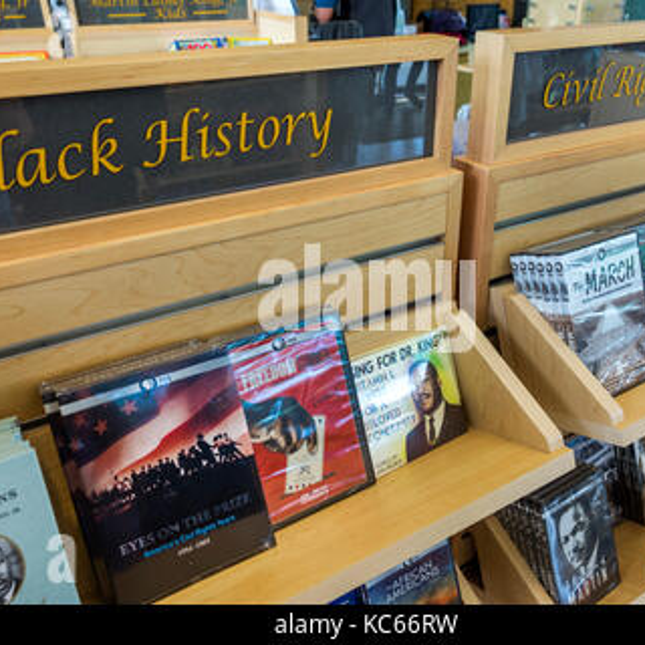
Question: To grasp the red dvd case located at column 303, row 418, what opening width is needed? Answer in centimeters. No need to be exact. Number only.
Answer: 12

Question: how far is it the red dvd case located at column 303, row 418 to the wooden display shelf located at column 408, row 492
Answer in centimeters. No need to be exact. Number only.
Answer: 14

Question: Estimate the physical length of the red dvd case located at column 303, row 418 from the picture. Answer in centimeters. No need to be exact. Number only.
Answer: 19

